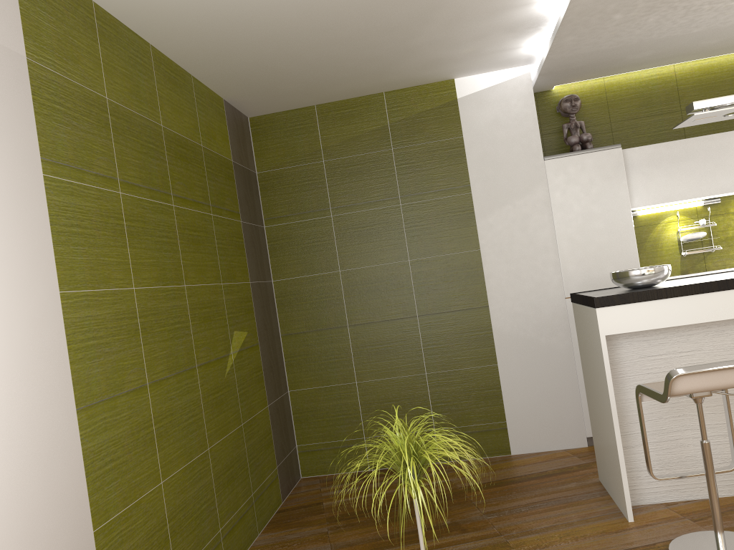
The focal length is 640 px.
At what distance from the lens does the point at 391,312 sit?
4.68 meters

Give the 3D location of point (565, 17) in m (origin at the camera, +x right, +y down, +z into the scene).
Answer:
(1.10, -1.42, 3.51)

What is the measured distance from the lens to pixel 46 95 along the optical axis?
7.55ft

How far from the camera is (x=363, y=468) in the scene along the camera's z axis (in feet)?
15.5

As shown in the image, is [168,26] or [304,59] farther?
[304,59]

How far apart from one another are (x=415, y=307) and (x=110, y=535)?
2782 millimetres

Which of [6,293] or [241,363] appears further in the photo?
[241,363]

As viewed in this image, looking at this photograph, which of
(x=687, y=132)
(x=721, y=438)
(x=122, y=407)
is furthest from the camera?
(x=687, y=132)

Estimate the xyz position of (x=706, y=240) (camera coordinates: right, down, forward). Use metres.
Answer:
(2.58, -0.26, 4.83)

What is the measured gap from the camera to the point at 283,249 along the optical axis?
4.79 metres

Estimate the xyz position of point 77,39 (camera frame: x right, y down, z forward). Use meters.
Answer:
(-1.17, -0.95, 2.57)

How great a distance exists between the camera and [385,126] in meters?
4.68

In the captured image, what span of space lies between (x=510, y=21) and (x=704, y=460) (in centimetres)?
253

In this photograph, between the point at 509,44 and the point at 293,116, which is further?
the point at 293,116

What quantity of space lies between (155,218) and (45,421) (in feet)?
4.03

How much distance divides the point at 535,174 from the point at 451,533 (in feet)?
8.24

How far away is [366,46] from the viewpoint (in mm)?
3741

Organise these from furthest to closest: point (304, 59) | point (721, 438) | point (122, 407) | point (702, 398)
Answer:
point (304, 59) > point (721, 438) > point (702, 398) > point (122, 407)

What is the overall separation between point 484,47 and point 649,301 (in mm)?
1935

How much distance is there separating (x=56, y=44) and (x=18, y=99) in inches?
15.6

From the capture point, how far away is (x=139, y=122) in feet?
9.86

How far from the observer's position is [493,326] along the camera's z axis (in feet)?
15.0

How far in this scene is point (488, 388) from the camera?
459cm
